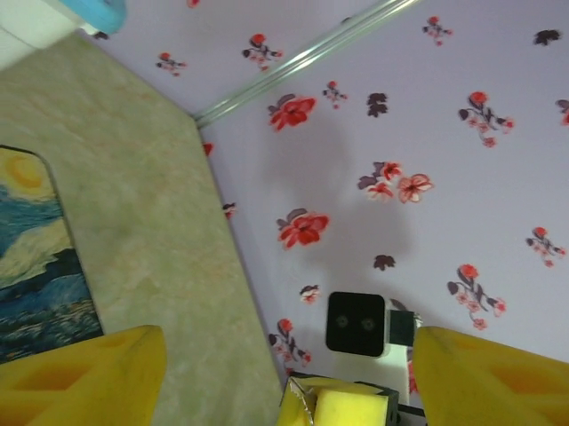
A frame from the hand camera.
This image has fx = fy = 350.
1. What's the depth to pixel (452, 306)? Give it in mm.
roughly 642 mm
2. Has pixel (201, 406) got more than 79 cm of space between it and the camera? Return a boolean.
false
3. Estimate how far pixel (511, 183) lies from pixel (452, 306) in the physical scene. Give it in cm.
roughly 25.4 cm
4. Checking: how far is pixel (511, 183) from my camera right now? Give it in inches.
roughly 25.2 in
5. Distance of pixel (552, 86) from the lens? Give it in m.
roughly 0.641 m
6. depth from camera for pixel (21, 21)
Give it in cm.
roughly 26.9 cm
